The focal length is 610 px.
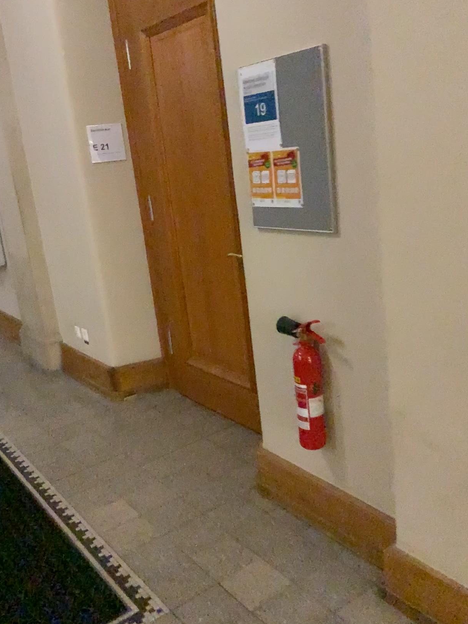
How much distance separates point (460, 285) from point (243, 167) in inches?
41.7

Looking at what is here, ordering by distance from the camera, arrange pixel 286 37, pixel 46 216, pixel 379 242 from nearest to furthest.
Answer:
pixel 379 242 → pixel 286 37 → pixel 46 216

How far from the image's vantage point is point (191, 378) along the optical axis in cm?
386

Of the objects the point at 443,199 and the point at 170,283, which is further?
the point at 170,283

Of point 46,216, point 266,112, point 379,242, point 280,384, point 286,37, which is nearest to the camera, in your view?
point 379,242

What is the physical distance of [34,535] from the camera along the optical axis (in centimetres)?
267

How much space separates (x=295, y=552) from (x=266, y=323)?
89 centimetres

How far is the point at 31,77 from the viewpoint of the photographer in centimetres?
401

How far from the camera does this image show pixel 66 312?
4552 mm

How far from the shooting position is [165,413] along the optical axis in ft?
12.3

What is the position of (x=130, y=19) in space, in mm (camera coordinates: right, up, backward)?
(-589, 1659, -3446)

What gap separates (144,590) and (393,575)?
2.92 feet

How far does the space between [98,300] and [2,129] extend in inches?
67.7

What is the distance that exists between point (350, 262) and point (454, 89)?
725mm

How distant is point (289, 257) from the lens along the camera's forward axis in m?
2.31

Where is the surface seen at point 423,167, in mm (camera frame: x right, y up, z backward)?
(493, 378, -1584)

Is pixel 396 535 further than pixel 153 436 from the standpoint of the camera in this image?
No

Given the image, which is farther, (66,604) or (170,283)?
(170,283)

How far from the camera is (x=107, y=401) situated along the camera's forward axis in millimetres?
4028

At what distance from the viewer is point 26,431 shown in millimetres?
3723

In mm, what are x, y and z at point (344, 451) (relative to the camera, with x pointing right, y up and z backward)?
(419, -527, -2337)

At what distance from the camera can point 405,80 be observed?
5.12 feet

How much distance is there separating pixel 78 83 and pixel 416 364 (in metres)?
2.72
